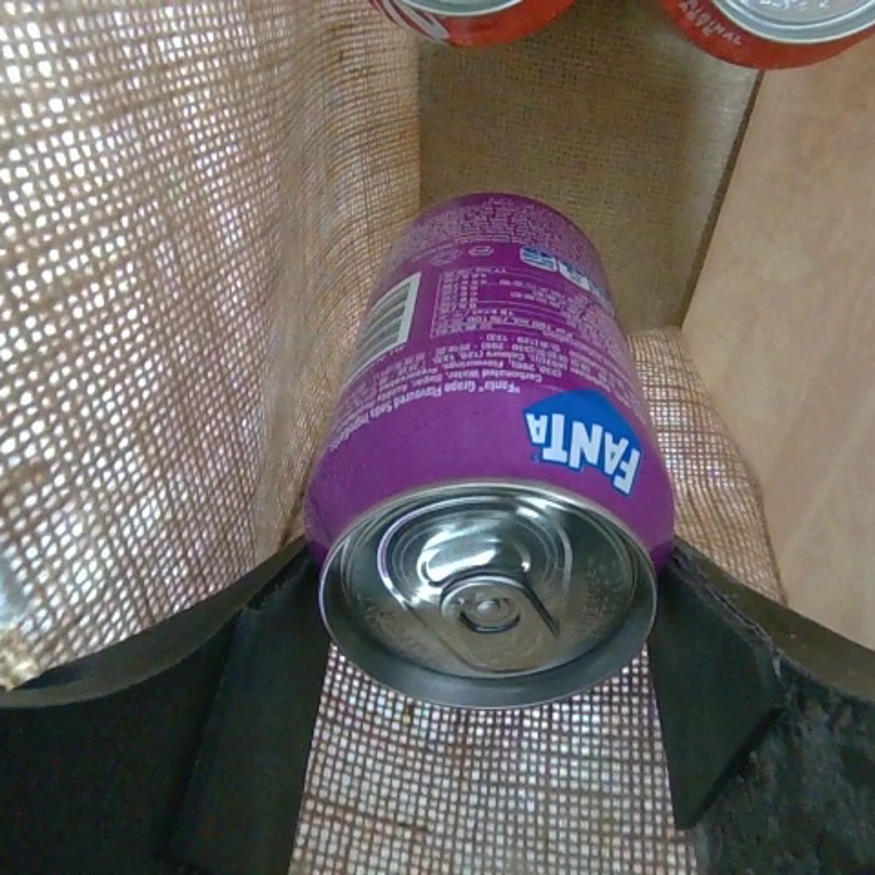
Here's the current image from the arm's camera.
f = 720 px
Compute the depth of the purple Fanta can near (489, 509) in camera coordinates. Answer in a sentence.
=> Measured from the camera, the purple Fanta can near (489, 509) is 10.7 cm away.
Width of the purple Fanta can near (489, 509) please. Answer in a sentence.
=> From the image, the width of the purple Fanta can near (489, 509) is estimated at 5.9 cm.
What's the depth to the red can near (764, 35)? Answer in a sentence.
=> The distance between the lens and the red can near (764, 35) is 13.7 cm.
